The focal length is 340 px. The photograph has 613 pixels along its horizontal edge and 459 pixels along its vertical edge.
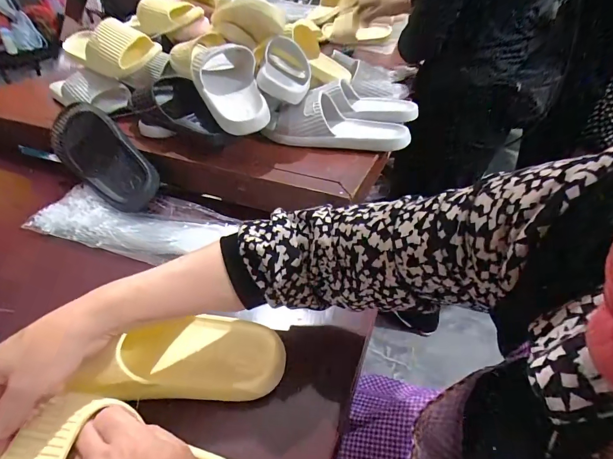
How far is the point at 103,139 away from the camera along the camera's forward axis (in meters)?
0.57

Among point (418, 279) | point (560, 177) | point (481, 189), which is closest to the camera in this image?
point (560, 177)

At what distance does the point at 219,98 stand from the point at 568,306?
0.54 metres

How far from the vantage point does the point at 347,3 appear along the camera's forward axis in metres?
1.41

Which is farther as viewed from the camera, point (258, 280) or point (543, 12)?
point (543, 12)

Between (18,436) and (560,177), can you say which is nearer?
(560,177)

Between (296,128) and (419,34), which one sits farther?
(419,34)

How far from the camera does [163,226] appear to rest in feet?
1.72

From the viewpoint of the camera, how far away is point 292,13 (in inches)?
60.31

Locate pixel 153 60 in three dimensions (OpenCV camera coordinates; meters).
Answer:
(-0.329, -0.364, 0.743)

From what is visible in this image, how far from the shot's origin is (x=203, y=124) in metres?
0.61

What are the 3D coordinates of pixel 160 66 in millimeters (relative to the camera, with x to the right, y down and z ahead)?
(-320, -358, 758)

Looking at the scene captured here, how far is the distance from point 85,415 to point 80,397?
0.117ft

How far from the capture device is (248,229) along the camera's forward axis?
32.6cm

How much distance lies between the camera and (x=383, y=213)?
293 mm

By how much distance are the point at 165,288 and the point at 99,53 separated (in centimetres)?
65.1

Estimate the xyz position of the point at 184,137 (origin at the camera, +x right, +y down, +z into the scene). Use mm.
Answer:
(-208, -157, 587)

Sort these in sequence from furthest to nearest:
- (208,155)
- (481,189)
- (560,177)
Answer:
(208,155) > (481,189) > (560,177)

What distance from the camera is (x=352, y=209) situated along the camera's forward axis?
1.087ft

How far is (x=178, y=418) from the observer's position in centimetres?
33.6

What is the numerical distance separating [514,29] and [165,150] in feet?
2.47

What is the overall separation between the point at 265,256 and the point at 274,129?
0.37 metres

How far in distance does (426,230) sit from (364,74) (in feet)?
2.04
